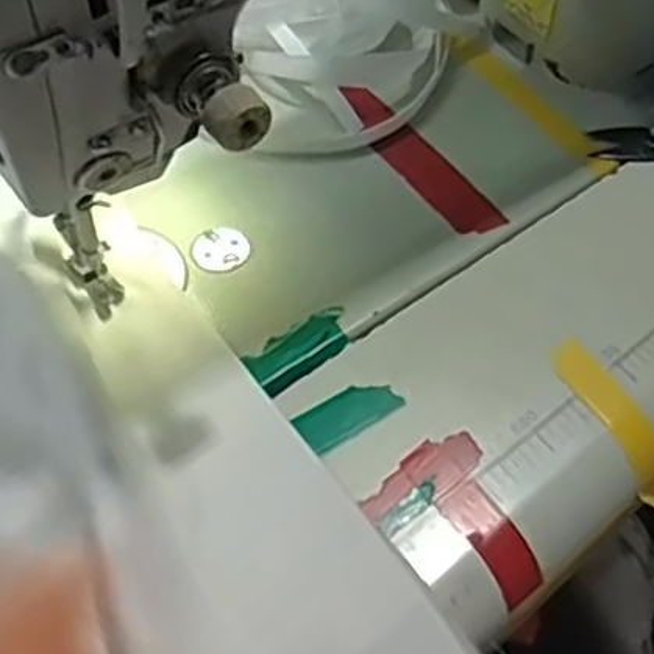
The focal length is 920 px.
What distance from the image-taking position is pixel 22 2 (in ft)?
0.809

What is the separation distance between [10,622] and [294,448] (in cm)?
10.5

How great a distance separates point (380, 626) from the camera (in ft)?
1.049

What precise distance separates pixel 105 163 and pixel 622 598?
386 mm

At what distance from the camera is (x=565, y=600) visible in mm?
521

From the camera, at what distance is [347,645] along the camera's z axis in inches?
12.46

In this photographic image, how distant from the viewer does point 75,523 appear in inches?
12.73

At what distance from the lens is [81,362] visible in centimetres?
35.1

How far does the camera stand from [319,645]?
1.036ft

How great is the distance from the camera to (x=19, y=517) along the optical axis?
0.328 meters

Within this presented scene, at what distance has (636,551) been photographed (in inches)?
21.04

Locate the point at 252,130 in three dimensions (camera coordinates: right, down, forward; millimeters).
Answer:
(-23, -61, 284)

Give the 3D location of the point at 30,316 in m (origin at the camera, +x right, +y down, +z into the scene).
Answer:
(-0.108, -0.007, 0.364)

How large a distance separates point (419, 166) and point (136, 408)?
0.174 metres

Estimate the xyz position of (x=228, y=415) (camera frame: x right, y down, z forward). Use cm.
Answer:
(-3.5, 3.1, 36.2)

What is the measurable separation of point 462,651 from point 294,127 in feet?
0.829
